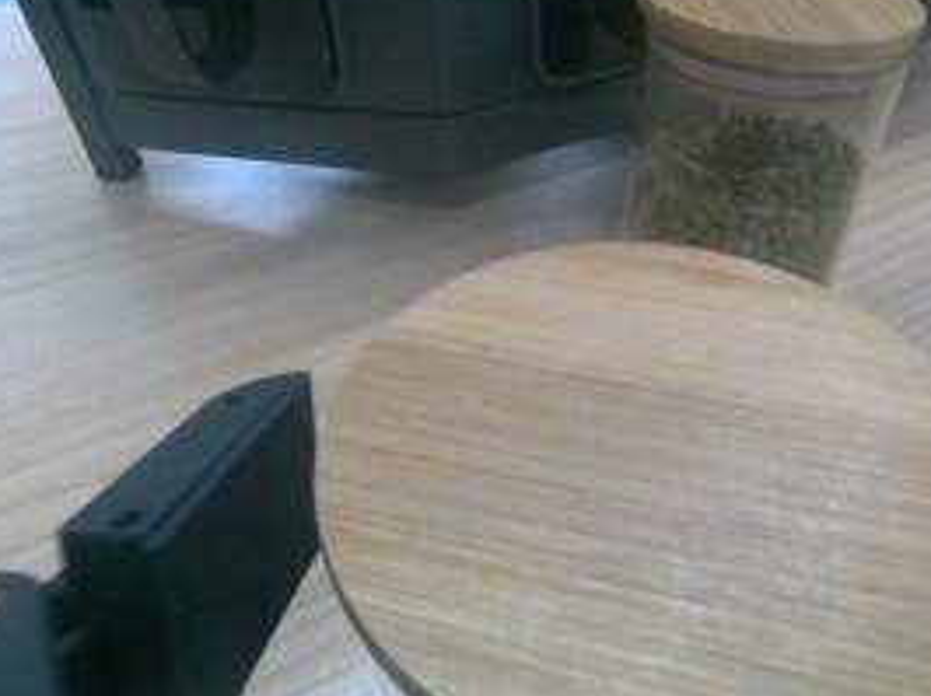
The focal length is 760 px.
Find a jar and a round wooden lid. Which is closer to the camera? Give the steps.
Jar: pixel (782, 33), depth ≈ 16.0 cm
Round wooden lid: pixel (670, 508), depth ≈ 7.1 cm
Compare the depths: 7.1 < 16.0
Closer: round wooden lid
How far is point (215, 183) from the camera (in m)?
0.275
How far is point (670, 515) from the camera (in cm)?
7.0
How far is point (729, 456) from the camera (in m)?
0.076
